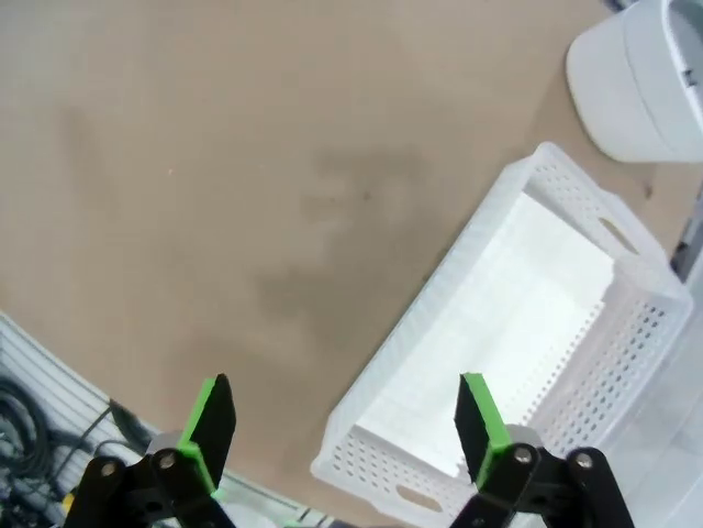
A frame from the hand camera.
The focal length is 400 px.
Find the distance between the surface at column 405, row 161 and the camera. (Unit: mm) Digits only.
300
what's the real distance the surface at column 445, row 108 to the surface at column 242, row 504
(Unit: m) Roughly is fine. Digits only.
0.58
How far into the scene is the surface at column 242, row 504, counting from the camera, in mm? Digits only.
514
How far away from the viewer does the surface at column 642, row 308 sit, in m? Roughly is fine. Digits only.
0.31
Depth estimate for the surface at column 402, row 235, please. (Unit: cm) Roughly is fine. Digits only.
31
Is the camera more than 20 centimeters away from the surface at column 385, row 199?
yes
